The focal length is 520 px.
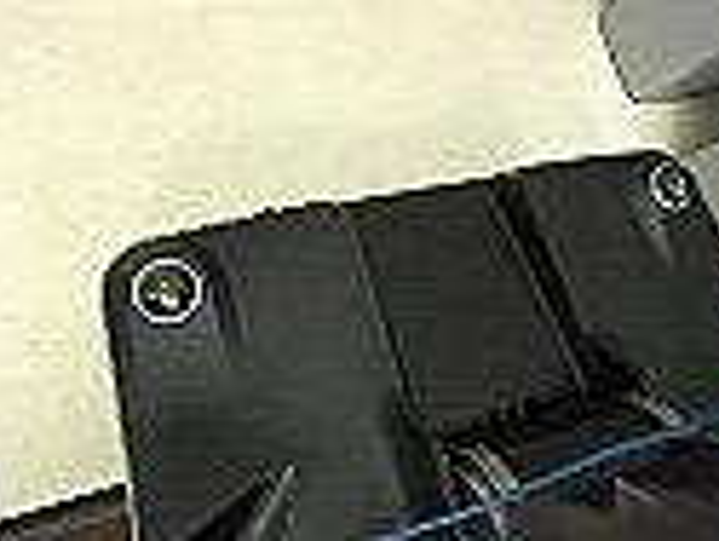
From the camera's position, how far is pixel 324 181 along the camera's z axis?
2.605 feet

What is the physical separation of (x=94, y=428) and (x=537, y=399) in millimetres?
528

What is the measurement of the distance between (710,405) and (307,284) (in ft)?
1.344

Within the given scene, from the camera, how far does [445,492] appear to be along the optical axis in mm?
380

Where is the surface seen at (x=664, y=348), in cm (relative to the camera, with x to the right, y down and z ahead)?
(30.5, 7.8, 51.6)

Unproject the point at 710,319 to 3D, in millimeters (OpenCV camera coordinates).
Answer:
(370, 52, 543)

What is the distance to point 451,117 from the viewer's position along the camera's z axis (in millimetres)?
873

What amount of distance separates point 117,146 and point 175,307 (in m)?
0.413

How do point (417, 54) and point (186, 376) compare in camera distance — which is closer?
point (186, 376)

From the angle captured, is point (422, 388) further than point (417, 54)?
No

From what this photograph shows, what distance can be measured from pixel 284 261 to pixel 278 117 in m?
0.406

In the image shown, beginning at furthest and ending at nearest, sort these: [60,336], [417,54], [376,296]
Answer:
[417,54] → [60,336] → [376,296]

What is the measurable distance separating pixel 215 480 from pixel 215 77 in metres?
0.598

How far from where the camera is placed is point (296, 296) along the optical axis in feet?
1.492

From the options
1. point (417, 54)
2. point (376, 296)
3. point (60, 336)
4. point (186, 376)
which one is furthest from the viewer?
point (417, 54)

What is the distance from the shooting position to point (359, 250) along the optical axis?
47.7cm

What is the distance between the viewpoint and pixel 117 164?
2.380 feet

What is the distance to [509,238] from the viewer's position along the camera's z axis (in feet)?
1.827

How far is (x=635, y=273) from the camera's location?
0.536 meters

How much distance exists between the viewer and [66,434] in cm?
64.5

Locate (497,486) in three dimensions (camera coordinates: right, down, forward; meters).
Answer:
(0.094, 0.147, 0.354)

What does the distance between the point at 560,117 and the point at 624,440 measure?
2.297 feet

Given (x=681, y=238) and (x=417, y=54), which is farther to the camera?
(x=417, y=54)
